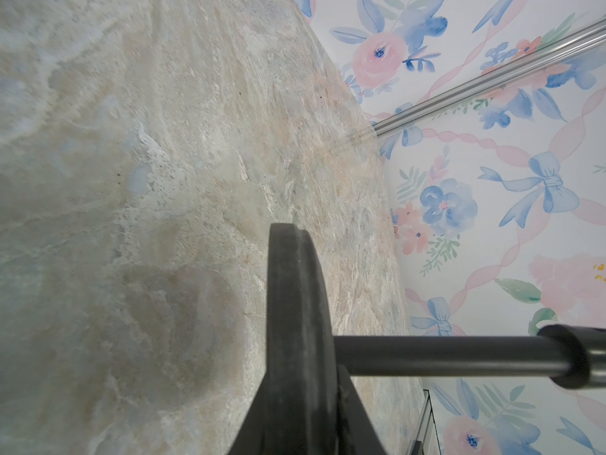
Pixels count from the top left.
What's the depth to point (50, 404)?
98 millimeters

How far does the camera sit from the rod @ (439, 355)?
111 millimeters

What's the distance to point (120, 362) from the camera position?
120 millimeters

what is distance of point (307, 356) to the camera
65 millimeters

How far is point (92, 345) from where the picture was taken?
113 millimeters

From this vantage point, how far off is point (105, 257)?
124 millimeters

